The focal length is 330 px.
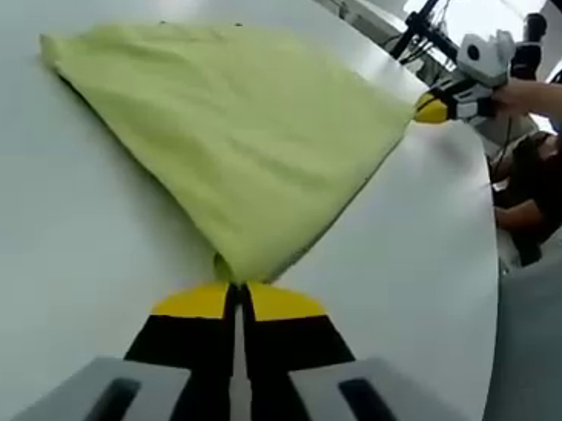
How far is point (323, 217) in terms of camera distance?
0.190 m

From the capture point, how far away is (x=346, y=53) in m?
0.507

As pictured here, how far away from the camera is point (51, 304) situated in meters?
0.091

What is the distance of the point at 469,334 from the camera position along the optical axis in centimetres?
20.5

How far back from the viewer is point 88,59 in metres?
0.167

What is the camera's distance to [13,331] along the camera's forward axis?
0.251ft

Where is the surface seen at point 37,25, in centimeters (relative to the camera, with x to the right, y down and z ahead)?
(-18.2, -13.3, 16.2)

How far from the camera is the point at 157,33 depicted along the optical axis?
8.80 inches

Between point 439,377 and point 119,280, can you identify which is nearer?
point 119,280

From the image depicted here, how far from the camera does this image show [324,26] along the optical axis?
0.581 metres

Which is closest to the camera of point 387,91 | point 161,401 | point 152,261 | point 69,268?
point 161,401

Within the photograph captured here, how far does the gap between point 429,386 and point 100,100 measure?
0.819 feet

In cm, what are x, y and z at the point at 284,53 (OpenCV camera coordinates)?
(0.8, -17.2, 32.8)

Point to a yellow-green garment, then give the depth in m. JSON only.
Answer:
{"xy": [234, 117], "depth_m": 0.202}

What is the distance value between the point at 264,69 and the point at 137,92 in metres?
0.145

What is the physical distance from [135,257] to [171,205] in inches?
1.34

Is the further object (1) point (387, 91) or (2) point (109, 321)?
(1) point (387, 91)

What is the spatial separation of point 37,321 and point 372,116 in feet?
1.119
